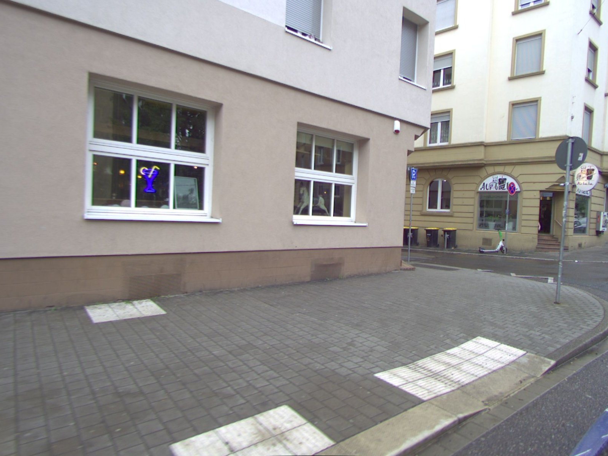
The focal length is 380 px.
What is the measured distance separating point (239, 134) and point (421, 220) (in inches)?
683

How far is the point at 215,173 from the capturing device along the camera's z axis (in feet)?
22.8

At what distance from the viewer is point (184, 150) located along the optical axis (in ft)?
25.1

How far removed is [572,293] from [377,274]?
399cm

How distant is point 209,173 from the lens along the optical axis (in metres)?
7.00

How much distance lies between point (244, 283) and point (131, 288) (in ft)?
6.43

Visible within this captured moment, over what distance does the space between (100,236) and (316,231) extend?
4123 millimetres

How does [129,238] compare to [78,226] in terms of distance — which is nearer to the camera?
[78,226]

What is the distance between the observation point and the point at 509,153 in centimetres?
1885

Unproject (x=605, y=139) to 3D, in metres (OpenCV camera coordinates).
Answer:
(16.62, -4.71, 20.30)

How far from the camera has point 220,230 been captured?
22.4ft

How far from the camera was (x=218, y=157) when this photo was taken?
6863 mm

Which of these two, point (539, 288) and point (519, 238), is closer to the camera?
point (539, 288)

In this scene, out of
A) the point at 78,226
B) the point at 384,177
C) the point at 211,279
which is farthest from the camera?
the point at 384,177

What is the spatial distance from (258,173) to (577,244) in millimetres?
18226

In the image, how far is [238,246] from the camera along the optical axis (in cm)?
705

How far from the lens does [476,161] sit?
19.5m

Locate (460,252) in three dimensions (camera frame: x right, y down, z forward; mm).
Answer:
(7600, 1160, 18060)

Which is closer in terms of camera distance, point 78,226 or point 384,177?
point 78,226

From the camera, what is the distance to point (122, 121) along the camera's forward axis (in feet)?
22.6

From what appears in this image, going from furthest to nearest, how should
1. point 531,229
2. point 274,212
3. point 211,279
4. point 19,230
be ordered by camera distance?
point 531,229
point 274,212
point 211,279
point 19,230

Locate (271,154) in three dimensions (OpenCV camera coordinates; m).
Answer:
(-0.63, -1.38, 7.36)

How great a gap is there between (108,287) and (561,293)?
7.69m
